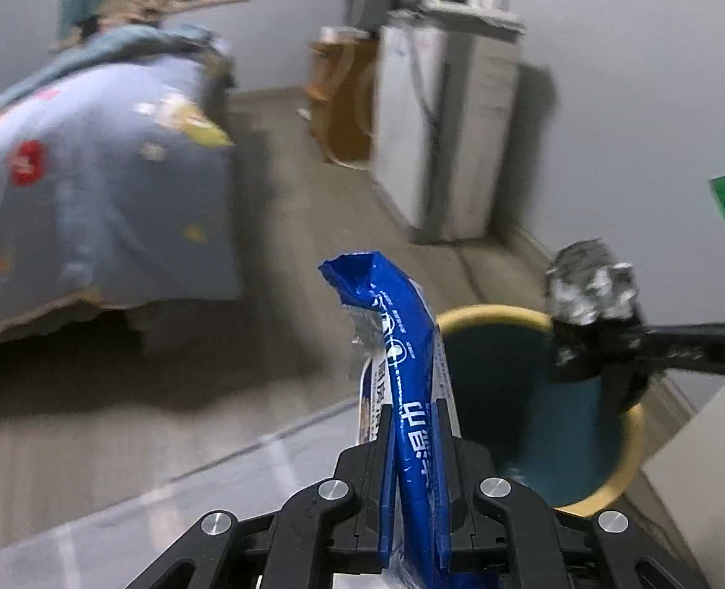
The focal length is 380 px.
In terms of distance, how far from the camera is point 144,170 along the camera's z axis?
1.500ft

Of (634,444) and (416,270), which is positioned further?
(416,270)

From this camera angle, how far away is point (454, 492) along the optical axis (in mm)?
74

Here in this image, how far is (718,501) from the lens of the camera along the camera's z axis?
31.3 centimetres

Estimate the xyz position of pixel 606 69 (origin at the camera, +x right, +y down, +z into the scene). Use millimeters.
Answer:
(476, -482, 567)

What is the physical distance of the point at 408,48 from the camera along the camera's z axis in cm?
79.6

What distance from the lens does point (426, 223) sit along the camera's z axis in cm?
98.0

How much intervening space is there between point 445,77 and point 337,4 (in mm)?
2378

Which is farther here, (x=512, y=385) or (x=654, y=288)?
(x=654, y=288)

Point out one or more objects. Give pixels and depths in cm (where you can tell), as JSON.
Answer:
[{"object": "pale blue patterned quilt", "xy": [61, 158]}, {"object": "flat blue snack wrapper", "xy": [396, 346], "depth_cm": 12.9}, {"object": "tall white cabinet", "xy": [447, 121], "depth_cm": 80.7}]

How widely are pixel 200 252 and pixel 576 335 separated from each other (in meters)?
0.51

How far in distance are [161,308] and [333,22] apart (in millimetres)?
2777

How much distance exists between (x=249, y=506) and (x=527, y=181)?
94.5 centimetres

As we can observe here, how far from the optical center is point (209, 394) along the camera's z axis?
635mm

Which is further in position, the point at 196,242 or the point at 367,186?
the point at 367,186

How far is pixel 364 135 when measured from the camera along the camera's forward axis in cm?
141.5

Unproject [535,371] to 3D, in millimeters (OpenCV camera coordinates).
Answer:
(217, 96, 440)

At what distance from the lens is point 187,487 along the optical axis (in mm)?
284
